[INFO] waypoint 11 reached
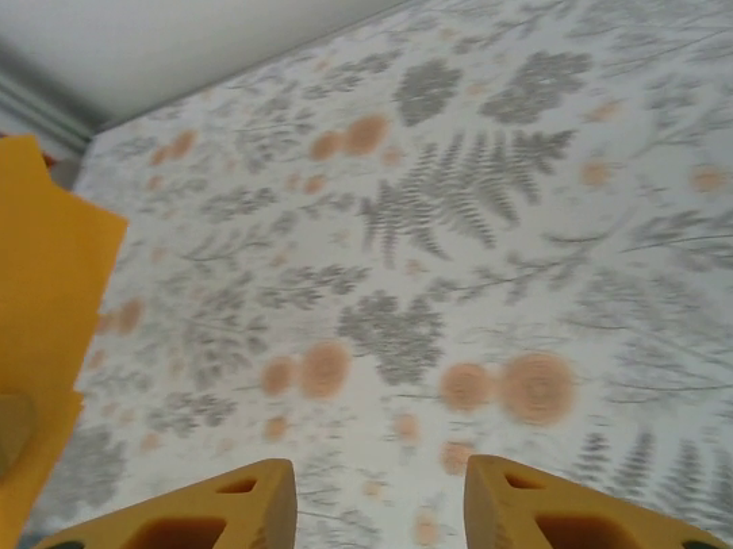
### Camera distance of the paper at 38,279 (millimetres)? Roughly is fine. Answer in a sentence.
The distance between the lens and the paper at 38,279 is 268 millimetres.

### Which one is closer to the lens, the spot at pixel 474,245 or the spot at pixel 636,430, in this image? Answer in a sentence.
Between the spot at pixel 474,245 and the spot at pixel 636,430, the one closer to the camera is the spot at pixel 636,430.

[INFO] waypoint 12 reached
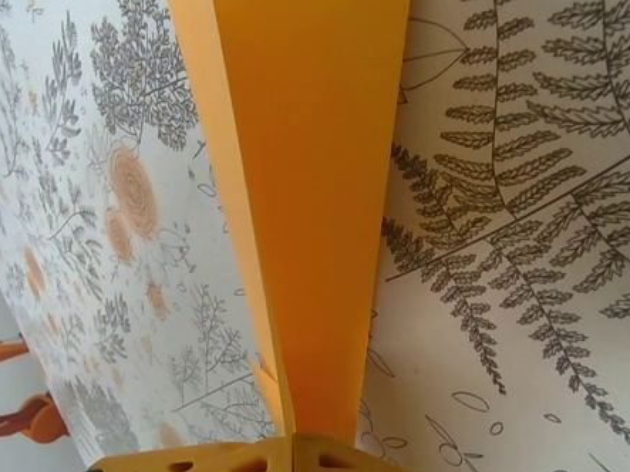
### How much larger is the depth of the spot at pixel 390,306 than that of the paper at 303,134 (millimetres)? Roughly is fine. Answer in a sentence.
The extra depth of the spot at pixel 390,306 over the paper at 303,134 is 26 millimetres.

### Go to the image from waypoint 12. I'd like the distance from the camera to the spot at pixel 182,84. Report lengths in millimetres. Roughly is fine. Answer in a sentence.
The z-distance from the camera to the spot at pixel 182,84 is 180 millimetres.

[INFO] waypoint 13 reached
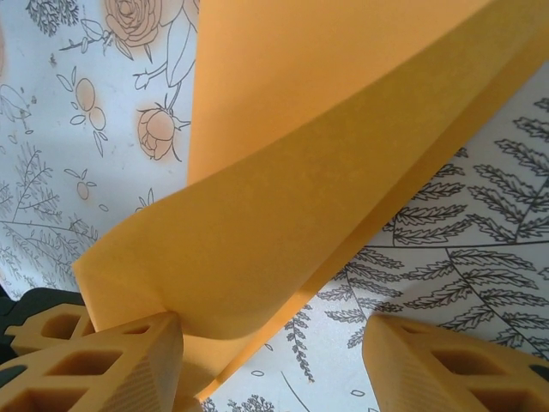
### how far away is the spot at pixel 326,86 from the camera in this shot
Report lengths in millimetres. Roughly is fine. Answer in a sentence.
The depth at the spot at pixel 326,86 is 76 millimetres.

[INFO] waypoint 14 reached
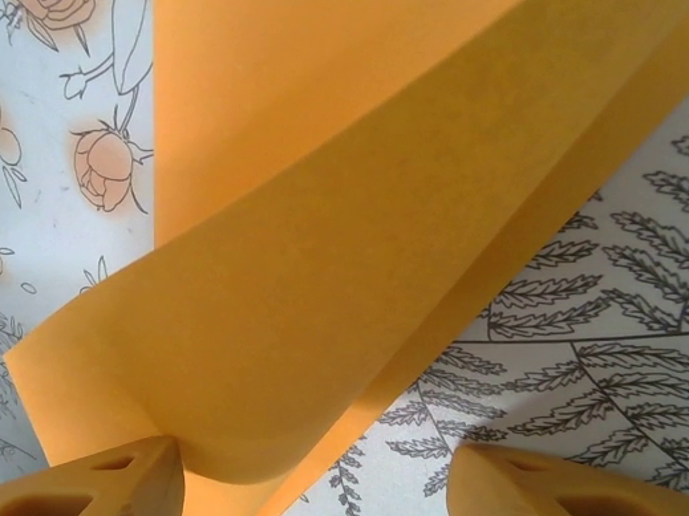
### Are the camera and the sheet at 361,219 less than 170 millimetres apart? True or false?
True.

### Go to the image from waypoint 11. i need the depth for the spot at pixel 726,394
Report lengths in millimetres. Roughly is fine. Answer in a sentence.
The spot at pixel 726,394 is at a depth of 232 millimetres.

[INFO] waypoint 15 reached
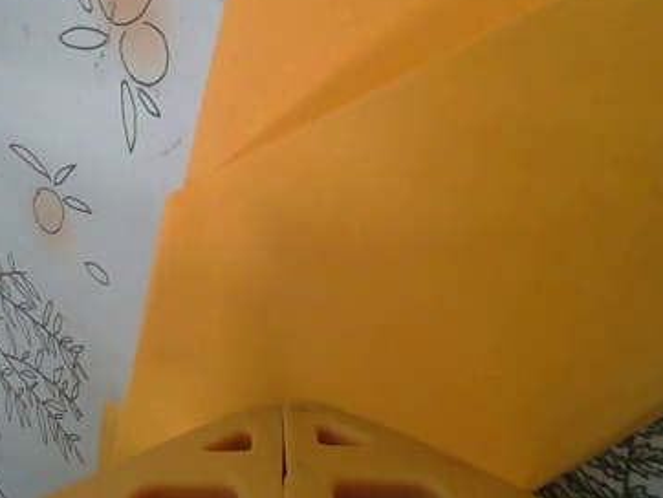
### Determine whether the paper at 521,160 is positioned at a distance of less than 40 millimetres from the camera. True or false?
False.

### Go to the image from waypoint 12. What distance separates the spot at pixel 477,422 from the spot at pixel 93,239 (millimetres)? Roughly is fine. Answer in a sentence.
The straight-line distance between the spot at pixel 477,422 and the spot at pixel 93,239 is 240 millimetres.

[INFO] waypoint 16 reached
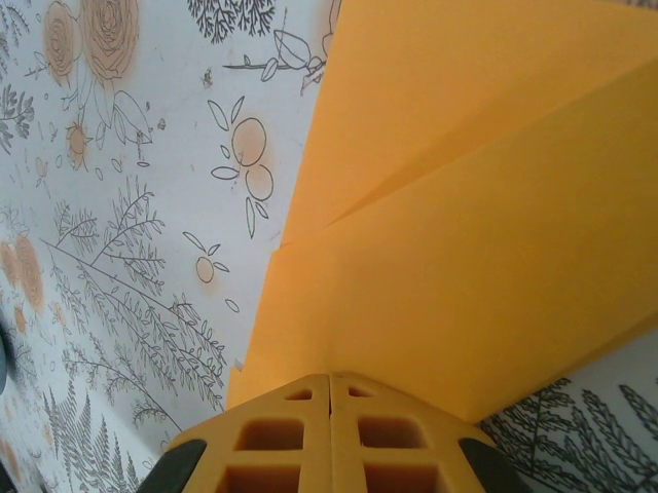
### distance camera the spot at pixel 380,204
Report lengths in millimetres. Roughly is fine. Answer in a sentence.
From where the picture was taken, the spot at pixel 380,204 is about 76 millimetres away.

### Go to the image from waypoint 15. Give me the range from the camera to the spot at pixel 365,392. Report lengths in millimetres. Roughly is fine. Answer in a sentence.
From where the picture was taken, the spot at pixel 365,392 is about 85 millimetres away.

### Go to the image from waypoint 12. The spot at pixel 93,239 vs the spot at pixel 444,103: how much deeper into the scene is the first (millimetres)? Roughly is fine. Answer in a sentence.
Compared with the spot at pixel 444,103, the spot at pixel 93,239 is farther from the lens by 194 millimetres.

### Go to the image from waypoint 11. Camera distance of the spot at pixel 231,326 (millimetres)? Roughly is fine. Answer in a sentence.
The depth at the spot at pixel 231,326 is 436 millimetres.

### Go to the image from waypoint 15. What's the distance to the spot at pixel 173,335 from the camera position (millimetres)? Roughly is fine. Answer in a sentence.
From where the picture was taken, the spot at pixel 173,335 is about 103 millimetres away.

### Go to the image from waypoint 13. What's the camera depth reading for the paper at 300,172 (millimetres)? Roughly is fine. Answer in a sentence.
The range from the camera to the paper at 300,172 is 76 millimetres.

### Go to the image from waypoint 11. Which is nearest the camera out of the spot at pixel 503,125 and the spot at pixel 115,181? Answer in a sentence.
Comparing the spot at pixel 503,125 and the spot at pixel 115,181, the smaller distance from the camera belongs to the spot at pixel 503,125.

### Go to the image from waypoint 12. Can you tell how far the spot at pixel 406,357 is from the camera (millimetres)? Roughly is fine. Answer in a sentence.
From the look of it, the spot at pixel 406,357 is 144 millimetres from the camera.

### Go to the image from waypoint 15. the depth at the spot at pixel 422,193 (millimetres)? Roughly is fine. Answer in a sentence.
The depth of the spot at pixel 422,193 is 73 millimetres.

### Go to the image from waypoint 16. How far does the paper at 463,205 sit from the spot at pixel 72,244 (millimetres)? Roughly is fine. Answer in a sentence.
The paper at 463,205 lies at a distance from the spot at pixel 72,244 of about 182 millimetres.

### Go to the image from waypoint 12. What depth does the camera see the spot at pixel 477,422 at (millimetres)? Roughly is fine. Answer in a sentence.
The distance from the camera to the spot at pixel 477,422 is 133 millimetres.

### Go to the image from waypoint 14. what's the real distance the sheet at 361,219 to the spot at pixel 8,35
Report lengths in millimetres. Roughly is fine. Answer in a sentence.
As the crow flies, the sheet at 361,219 to the spot at pixel 8,35 is 89 millimetres.

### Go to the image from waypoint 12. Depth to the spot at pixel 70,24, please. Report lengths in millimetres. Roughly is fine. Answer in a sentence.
Looking through the camera, the spot at pixel 70,24 is about 231 millimetres away.

